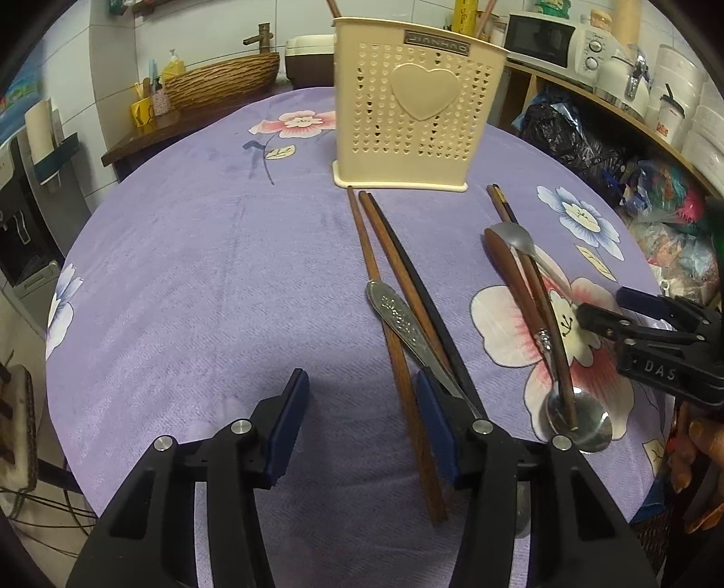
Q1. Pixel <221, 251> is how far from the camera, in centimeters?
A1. 17.6 centimeters

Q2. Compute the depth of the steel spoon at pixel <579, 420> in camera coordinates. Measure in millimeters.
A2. 110 millimeters

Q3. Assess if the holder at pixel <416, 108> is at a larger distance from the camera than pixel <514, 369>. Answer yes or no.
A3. Yes

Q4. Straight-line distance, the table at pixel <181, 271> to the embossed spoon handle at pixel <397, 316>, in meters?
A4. 0.149 meters

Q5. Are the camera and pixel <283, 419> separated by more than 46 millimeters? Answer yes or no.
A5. Yes

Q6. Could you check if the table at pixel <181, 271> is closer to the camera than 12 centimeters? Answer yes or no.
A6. No

